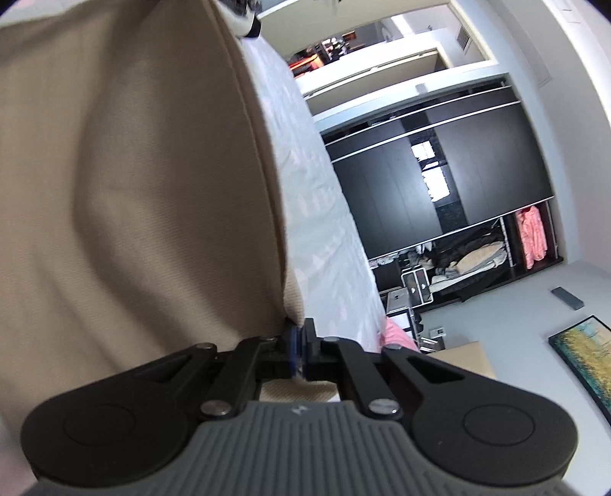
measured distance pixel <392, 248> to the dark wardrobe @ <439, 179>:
0.72 m.
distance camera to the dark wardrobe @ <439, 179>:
2.12 m.
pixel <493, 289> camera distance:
2.15 m.
